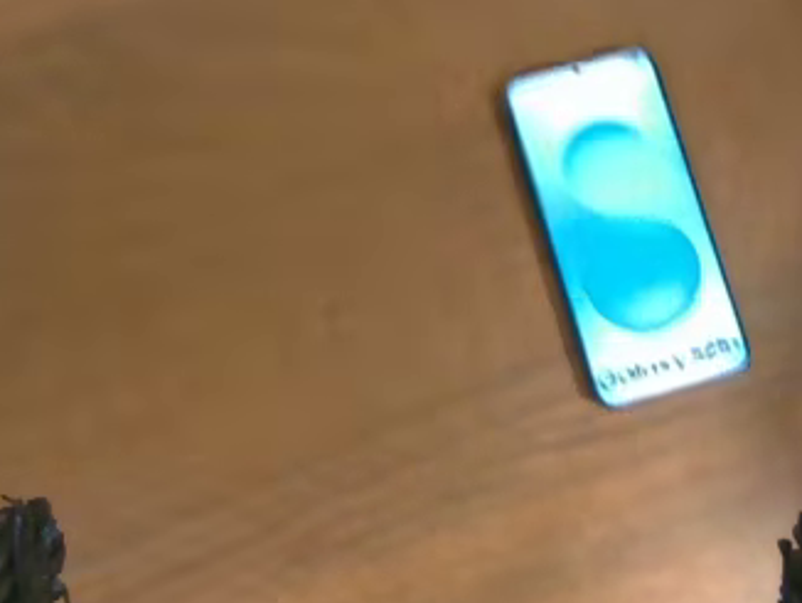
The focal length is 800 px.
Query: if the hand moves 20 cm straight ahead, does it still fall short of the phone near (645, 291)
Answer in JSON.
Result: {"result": true}
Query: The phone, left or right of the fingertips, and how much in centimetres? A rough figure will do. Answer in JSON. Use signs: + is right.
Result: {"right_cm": 10}
